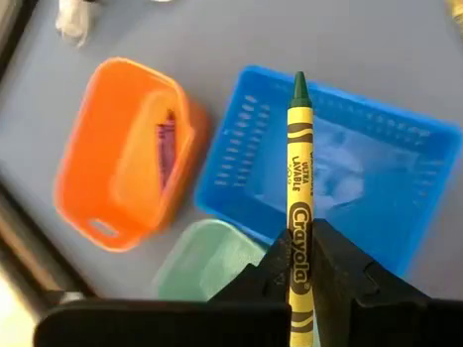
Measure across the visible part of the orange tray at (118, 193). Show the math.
Physical size ≈ 11.3 cm
Opposite edges: (71, 137), (188, 181)
Size in the image = √((188 - 71)² + (181 - 137)²) = 125 px
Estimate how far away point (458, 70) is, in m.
0.23
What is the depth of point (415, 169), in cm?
24.0
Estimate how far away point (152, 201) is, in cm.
32.8
